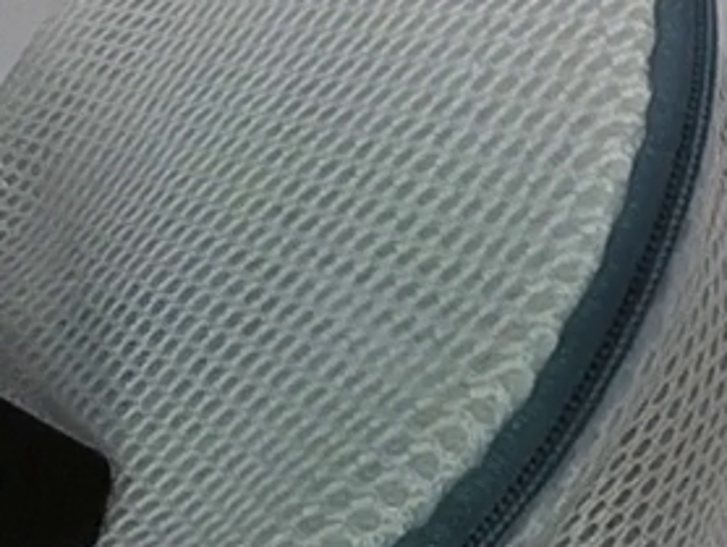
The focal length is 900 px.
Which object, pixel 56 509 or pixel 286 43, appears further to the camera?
pixel 286 43

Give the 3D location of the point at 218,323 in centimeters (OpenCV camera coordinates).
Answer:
(-2.0, 0.7, 12.1)

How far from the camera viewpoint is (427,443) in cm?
9.3

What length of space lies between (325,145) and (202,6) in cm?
5.1

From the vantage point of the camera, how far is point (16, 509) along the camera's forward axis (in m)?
0.11

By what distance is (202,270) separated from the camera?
127mm

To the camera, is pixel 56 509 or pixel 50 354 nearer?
pixel 56 509

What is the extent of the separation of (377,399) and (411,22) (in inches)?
2.22

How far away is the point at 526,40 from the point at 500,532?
6.1 centimetres

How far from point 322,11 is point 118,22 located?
0.168 ft

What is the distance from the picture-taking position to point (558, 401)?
0.09 m

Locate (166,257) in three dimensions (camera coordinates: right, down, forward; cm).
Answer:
(-3.0, -0.3, 13.3)

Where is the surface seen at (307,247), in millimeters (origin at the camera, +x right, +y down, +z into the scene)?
(-7, -3, 118)

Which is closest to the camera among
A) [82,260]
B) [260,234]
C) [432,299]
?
[432,299]

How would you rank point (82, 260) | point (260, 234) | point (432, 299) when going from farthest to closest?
point (82, 260) > point (260, 234) > point (432, 299)

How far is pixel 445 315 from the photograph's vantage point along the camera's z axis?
0.329 ft

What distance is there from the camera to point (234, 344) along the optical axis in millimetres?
117

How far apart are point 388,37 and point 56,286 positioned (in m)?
0.07

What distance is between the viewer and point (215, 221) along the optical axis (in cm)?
13.0

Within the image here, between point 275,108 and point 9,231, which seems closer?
point 275,108

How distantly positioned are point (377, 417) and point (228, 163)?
53 millimetres

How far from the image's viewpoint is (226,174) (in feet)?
0.44

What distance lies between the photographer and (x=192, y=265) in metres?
0.13
